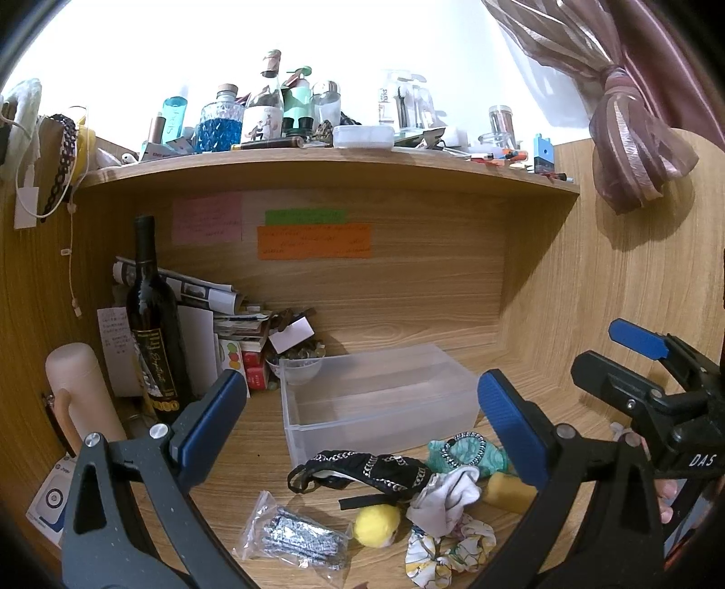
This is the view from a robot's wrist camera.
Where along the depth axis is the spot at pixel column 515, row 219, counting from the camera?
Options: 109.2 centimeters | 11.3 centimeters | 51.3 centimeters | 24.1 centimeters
51.3 centimeters
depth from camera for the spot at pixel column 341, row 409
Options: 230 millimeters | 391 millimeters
391 millimeters
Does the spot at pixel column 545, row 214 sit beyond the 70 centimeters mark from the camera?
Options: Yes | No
No
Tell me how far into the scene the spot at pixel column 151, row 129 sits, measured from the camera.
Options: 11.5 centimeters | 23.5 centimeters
23.5 centimeters
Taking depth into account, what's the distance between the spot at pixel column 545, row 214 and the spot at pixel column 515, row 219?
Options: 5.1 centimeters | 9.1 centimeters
9.1 centimeters
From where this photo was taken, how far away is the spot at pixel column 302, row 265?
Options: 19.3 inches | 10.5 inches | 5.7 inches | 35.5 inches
19.3 inches
